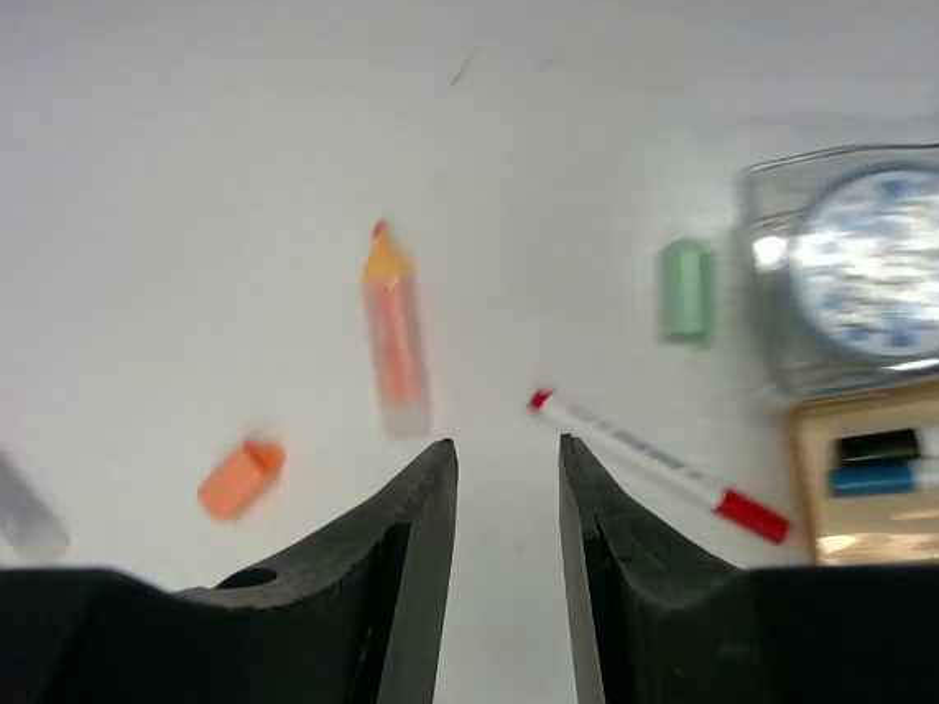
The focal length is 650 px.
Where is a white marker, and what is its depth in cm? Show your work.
Location: (601, 435)
Edge pixels: (533, 397), (785, 533)
Size in the image = √((785 - 533)² + (533 - 397)²) = 286 px
Actual size ≈ 12.3 cm
Distance from the camera = focal length × actual size / size in the image = 650 × 12.3 / 286 = 28.0 cm
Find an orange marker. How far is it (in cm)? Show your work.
Location: (388, 288)
Edge pixels: (379, 221), (408, 436)
Size in the image = √((408 - 379)² + (436 - 221)²) = 217 px
Actual size ≈ 10.6 cm
Distance from the camera = focal length × actual size / size in the image = 650 × 10.6 / 217 = 31.8 cm
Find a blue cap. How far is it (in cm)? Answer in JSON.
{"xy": [878, 477], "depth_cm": 25.7}
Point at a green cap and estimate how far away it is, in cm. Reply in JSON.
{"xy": [688, 259], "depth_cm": 26.7}
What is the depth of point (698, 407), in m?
0.282
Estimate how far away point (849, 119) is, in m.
0.269
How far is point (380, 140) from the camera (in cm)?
32.2
